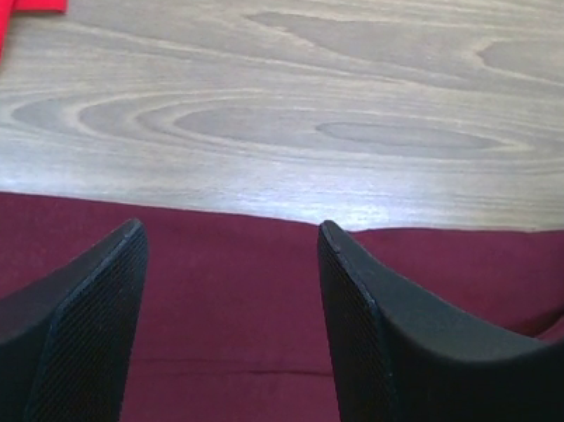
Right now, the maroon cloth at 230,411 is 205 mm from the gripper tips.
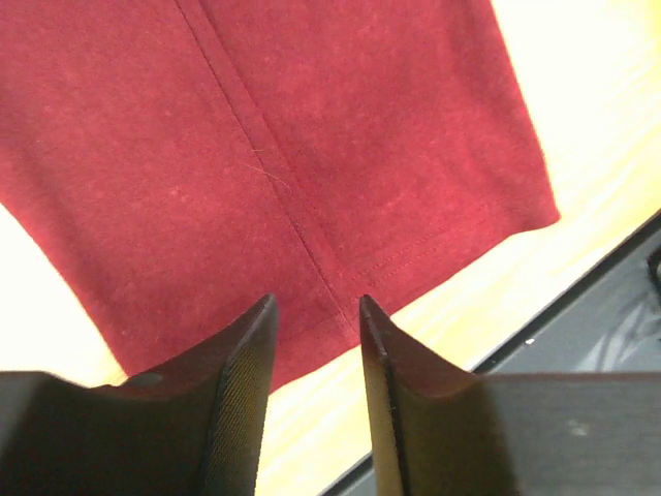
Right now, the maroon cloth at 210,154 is 75 mm from the gripper tips.
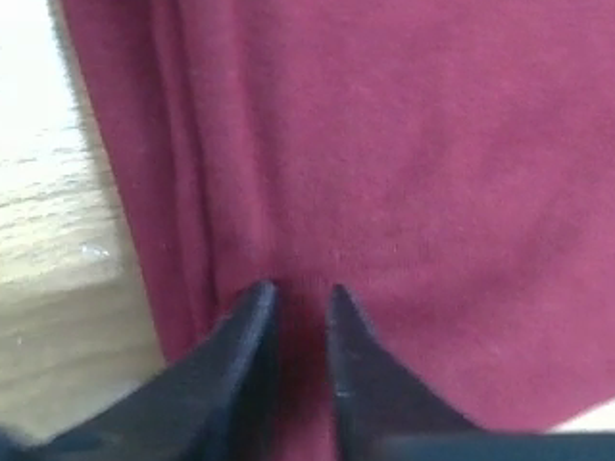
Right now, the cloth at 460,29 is 73 mm from the gripper tips.
